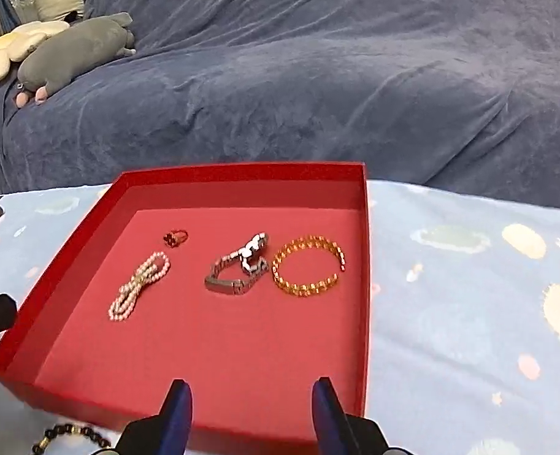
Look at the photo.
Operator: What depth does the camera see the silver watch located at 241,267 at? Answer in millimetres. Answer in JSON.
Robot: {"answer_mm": 306}
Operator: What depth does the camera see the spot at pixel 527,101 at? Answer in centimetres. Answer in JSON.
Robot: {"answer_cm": 65.5}
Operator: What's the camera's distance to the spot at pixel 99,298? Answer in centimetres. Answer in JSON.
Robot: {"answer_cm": 29.2}
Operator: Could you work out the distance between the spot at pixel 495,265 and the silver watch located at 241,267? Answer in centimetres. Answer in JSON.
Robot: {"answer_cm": 21.5}
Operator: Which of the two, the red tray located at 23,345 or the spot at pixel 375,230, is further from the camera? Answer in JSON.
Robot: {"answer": "spot at pixel 375,230"}
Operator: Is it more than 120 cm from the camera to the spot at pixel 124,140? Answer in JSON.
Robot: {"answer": false}
